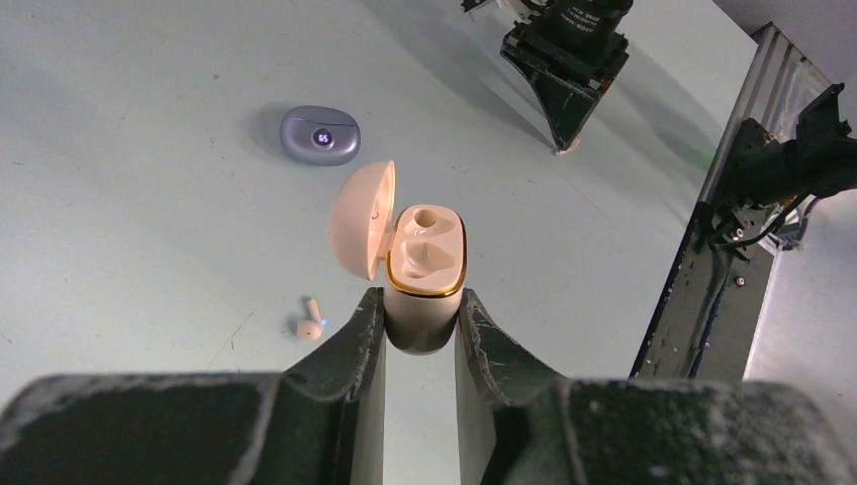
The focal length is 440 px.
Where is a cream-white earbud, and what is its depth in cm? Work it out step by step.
Position in the image: (310, 327)
Edge pixels: (305, 338), (318, 309)
Apparent size = sqrt((318 - 305)^2 + (338 - 309)^2) = 32 px
Physical size: about 2.3 cm
Depth = focal length * physical size / apparent size = 440 * 2.3 / 32 = 31.6 cm
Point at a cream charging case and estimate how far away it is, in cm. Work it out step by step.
Position in the image: (420, 247)
Edge pixels: (355, 172), (454, 324)
Apparent size = sqrt((454 - 355)^2 + (324 - 172)^2) = 181 px
Physical size: about 5.1 cm
Depth = focal length * physical size / apparent size = 440 * 5.1 / 181 = 12.4 cm
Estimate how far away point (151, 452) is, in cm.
3.0
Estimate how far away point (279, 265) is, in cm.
33.1
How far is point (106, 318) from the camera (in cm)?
28.5
